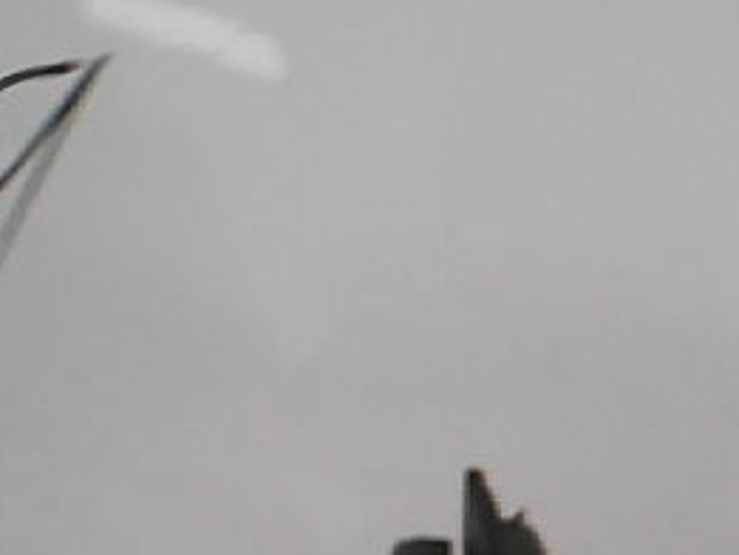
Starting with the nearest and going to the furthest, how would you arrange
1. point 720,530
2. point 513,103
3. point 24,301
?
1. point 720,530
2. point 513,103
3. point 24,301

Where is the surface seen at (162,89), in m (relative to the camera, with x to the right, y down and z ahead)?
(-0.059, -0.054, 0.404)

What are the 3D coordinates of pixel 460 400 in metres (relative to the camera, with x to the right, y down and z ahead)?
(0.024, 0.033, 0.367)

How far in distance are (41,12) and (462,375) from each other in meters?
0.169

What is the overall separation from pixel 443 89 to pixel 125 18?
0.330 feet

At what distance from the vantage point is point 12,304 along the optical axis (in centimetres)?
42.0

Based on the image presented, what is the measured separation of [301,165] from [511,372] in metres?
0.083

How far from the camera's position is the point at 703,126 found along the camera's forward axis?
345mm

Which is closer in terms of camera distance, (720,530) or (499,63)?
(720,530)

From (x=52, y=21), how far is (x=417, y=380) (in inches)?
6.11

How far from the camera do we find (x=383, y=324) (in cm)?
37.6

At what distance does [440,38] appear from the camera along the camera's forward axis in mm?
373

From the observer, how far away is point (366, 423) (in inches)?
14.84

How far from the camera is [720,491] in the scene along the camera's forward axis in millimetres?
341

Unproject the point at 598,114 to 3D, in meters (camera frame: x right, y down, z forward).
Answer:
(0.059, -0.042, 0.355)

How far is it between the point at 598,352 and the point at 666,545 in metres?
0.051

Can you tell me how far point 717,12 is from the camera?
345 millimetres

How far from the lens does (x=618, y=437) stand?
0.351 meters

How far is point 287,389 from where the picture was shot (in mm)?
386

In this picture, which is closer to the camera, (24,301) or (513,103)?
(513,103)

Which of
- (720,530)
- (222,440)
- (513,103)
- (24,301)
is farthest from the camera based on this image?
(24,301)

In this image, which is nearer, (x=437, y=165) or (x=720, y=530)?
(x=720, y=530)

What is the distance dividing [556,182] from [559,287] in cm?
2.7
